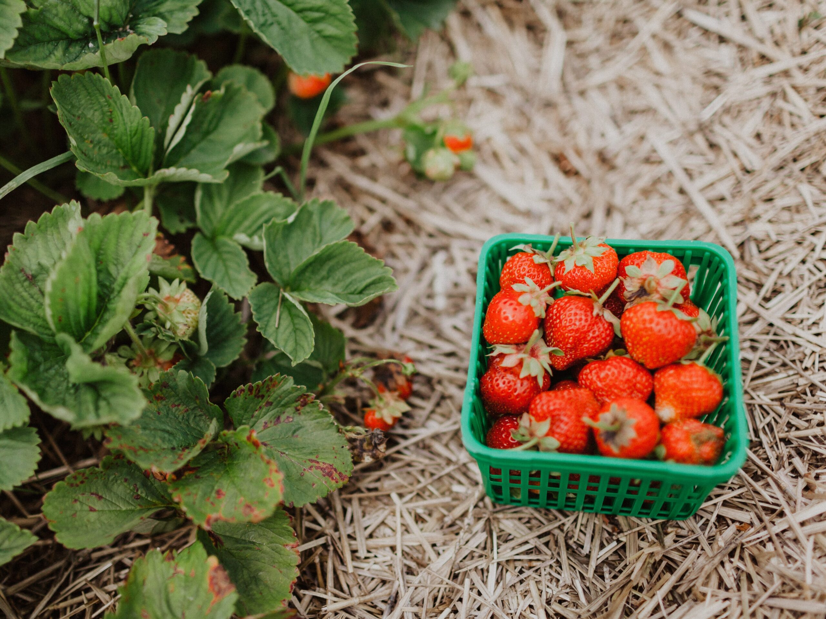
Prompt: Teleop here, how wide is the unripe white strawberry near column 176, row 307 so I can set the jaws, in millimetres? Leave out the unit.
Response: 20

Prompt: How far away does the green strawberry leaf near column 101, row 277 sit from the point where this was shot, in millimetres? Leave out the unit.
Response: 350

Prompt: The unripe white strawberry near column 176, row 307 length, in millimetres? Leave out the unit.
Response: 30

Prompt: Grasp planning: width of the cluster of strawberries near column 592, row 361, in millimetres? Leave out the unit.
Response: 117

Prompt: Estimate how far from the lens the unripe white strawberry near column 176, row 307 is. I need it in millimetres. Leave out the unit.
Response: 378

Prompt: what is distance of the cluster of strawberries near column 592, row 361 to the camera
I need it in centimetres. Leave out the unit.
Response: 37.0

